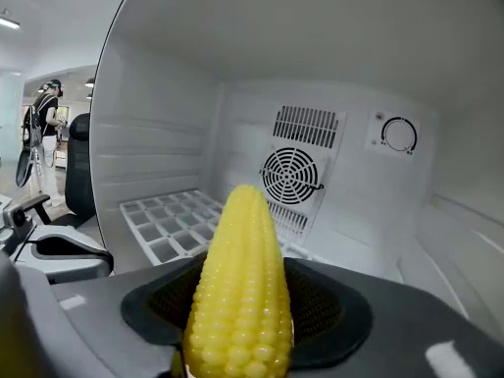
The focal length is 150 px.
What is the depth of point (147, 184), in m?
0.22
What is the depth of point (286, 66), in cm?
16.3
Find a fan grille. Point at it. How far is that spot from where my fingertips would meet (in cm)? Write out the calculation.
Where the fingertips would meet: at (236, 251), depth ≈ 10.7 cm
Fan grille: at (289, 175), depth ≈ 22.5 cm
Forward = object depth − fingertip depth = 22.5 − 10.7 = 11.8 cm
Right of the fingertips ≈ 7.6 cm
Down from the fingertips ≈ -6.3 cm
Distance = √(forward² + right² + down²) = √(11.8² + 7.6² + (-6.3)²) = 15.4 cm
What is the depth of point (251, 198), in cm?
11.1
